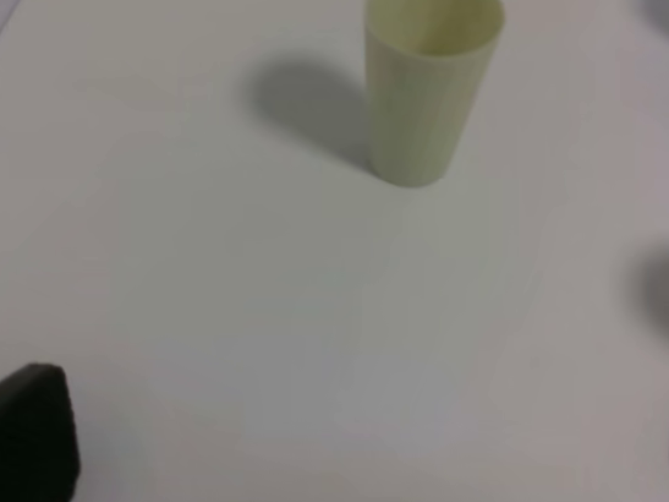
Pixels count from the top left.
Input: Would you say the spot at pixel (32, 185) sits under 300 mm away from the camera? (Y/N)
Output: N
Input: Is the spot at pixel (20, 238) less than 260 mm away from where the picture was taken? (Y/N)
Output: N
Input: Give me the depth of the spot at pixel (82, 315).
Output: roughly 354 mm
Input: Looking at this photo, what's the depth of the spot at pixel (439, 223)?
Output: roughly 398 mm
